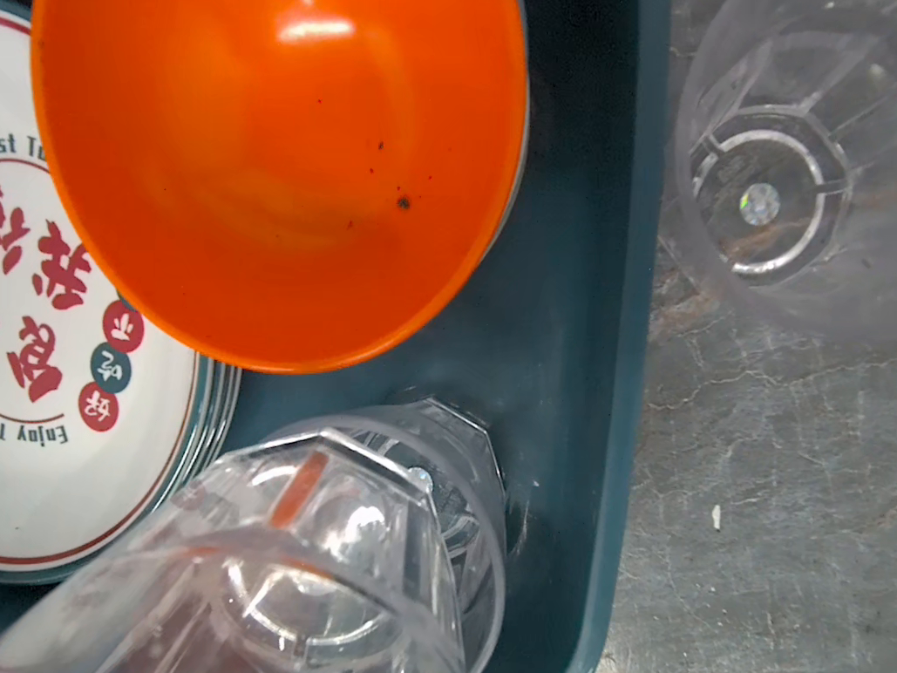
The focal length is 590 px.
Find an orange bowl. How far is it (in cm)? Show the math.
Location: (277, 46)
Endpoints: (41, 130), (525, 130)
Apparent size = 525 - 41 = 484 px
Physical size ≈ 11.2 cm
Depth = focal length · physical size / apparent size = 590 · 11.2 / 484 = 13.7 cm
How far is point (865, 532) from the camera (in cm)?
22.2
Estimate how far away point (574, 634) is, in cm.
17.4
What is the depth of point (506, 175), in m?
0.124
